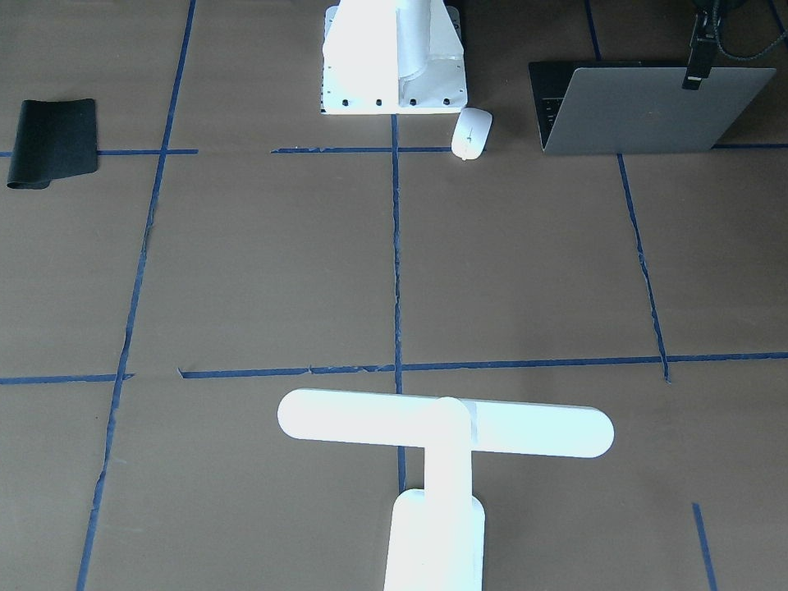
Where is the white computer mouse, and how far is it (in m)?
(471, 130), 0.992 m
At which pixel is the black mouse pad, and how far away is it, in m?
(53, 139), 0.976 m
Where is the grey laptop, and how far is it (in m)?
(588, 107), 0.875 m
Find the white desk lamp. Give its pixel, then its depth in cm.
(437, 533), 42.3 cm
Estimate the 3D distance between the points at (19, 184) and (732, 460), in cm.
118.5
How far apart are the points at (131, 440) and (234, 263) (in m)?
0.292
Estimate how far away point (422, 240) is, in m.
0.923
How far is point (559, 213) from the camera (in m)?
0.963
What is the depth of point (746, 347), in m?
0.876
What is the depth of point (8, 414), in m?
0.784
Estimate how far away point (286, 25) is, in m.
1.116
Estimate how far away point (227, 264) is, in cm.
88.9
